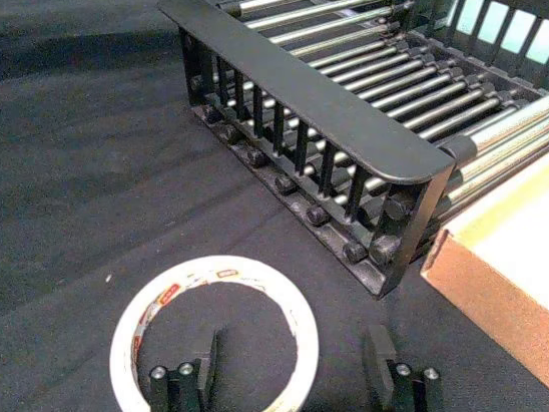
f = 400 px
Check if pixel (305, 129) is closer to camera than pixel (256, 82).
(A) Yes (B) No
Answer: B
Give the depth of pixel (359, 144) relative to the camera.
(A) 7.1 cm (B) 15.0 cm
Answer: B
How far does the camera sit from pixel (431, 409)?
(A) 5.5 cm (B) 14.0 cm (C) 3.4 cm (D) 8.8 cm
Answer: B
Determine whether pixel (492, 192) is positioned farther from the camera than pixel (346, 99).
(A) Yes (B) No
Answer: A
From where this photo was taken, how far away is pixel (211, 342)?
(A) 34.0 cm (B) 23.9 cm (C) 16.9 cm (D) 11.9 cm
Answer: C
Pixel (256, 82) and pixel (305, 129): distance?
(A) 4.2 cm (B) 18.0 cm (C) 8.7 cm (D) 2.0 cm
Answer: A
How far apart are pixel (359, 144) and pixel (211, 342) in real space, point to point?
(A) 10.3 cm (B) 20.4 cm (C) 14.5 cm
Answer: A
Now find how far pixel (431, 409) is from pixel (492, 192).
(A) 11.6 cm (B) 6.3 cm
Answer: A
